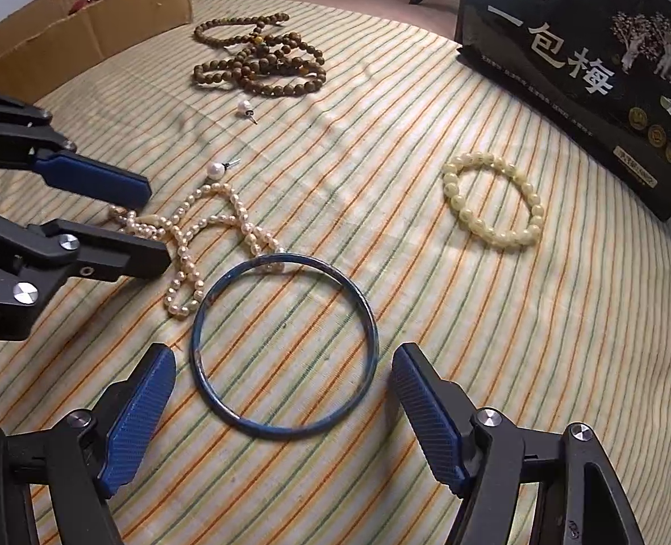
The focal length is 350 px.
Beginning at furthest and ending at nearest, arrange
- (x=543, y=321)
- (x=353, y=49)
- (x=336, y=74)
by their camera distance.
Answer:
(x=353, y=49), (x=336, y=74), (x=543, y=321)

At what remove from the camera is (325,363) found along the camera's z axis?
124 mm

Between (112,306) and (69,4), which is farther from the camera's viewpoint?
(69,4)

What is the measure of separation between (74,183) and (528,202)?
8.90 inches

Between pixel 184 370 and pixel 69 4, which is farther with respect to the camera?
pixel 69 4

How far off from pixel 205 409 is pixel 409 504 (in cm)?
8.1

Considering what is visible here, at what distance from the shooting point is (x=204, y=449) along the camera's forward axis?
10.5 centimetres

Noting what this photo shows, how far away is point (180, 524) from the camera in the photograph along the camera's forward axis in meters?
0.090

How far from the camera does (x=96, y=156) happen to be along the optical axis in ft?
0.531

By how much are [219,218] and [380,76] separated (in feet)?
0.508

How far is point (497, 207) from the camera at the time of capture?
0.167 metres

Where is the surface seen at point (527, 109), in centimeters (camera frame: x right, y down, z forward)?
(15.1, -11.9, 21.7)

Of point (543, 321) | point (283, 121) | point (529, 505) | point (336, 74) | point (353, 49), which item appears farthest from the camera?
point (353, 49)

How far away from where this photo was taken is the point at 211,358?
0.394 feet

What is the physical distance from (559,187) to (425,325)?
0.444ft

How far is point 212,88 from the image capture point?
19.3cm

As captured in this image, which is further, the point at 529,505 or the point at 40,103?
the point at 40,103

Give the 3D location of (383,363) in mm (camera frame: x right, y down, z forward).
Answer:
(18, 34, 126)

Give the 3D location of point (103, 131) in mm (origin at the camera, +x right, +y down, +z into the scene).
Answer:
(-144, -89, 171)

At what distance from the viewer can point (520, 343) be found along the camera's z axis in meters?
0.135

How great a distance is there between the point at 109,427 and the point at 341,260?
10.6 cm

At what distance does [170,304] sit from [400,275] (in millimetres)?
94

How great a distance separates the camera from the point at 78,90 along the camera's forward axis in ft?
0.638
